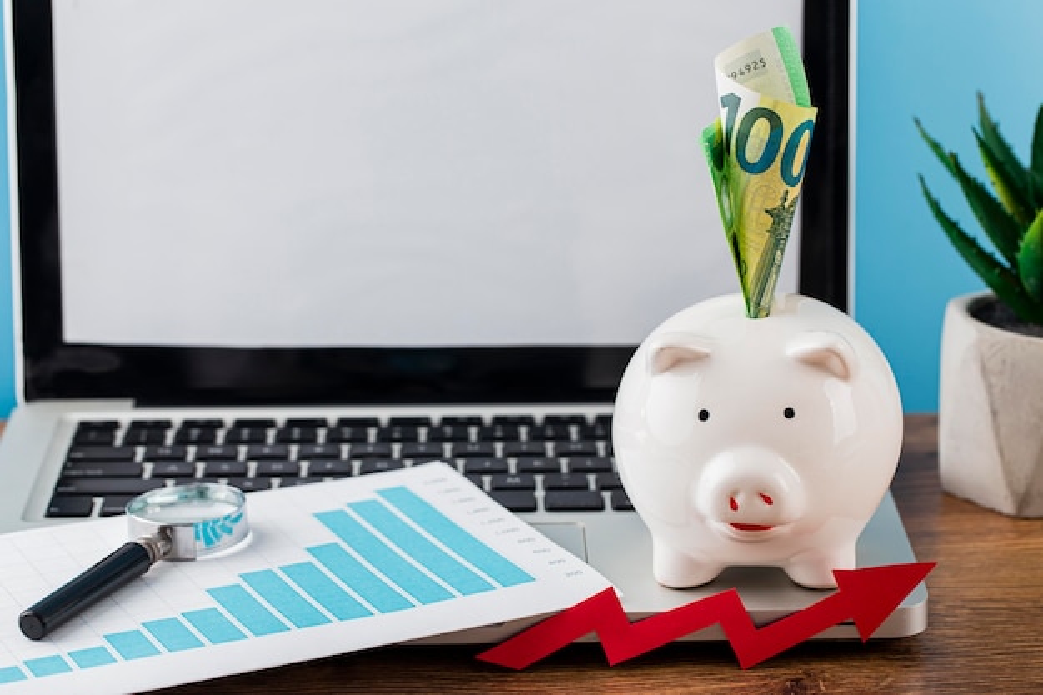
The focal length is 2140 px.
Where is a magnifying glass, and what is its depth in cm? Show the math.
Location: (149, 545)
Edge pixels: (19, 625), (240, 492)
Size in pixels = sqrt((240 - 19)**2 + (625 - 492)**2) = 258 px
True size ~ 9.4 cm
Depth = focal length * true size / size in pixels = 2140 * 9.4 / 258 = 78.0 cm
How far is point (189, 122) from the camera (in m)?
0.974
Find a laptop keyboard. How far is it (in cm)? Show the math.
Location: (342, 450)
Edge pixels: (67, 460), (612, 460)
Size in pixels = 612 - 67 = 545 px
True size ~ 23.1 cm
Depth = focal length * true size / size in pixels = 2140 * 23.1 / 545 = 90.7 cm
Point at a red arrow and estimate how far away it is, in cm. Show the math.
Location: (715, 609)
Edge pixels: (479, 655), (932, 569)
Size in pixels = sqrt((932 - 479)**2 + (655 - 569)**2) = 461 px
True size ~ 16.0 cm
Depth = focal length * true size / size in pixels = 2140 * 16.0 / 461 = 74.3 cm
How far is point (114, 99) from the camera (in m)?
0.971
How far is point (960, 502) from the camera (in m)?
0.904
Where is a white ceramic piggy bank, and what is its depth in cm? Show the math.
Location: (757, 439)
Edge pixels: (653, 572), (853, 322)
Size in pixels = sqrt((853 - 653)**2 + (572 - 322)**2) = 320 px
True size ~ 11.0 cm
Depth = focal length * true size / size in pixels = 2140 * 11.0 / 320 = 73.6 cm
